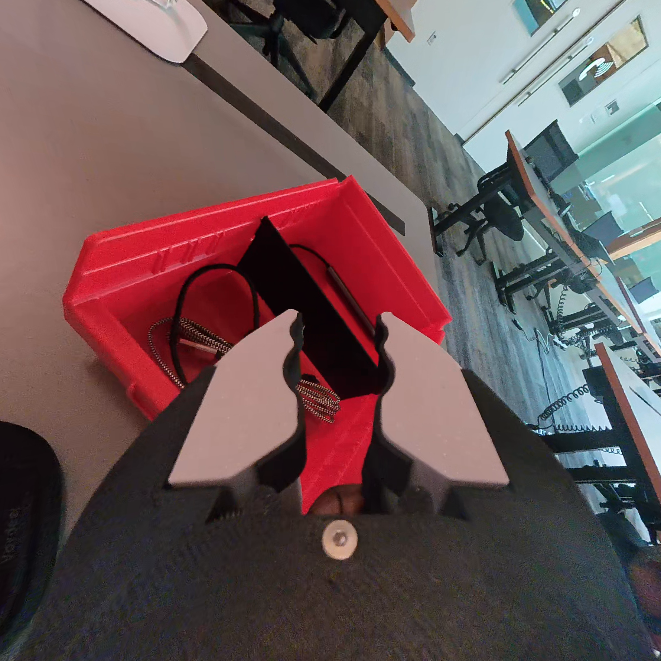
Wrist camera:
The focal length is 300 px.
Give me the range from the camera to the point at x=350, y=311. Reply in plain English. It's roughly 1.3 ft from the lens.
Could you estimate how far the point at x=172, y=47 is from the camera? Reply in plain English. The depth is 1.3 ft.
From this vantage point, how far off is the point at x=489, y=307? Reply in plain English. Looks like 8.8 ft.
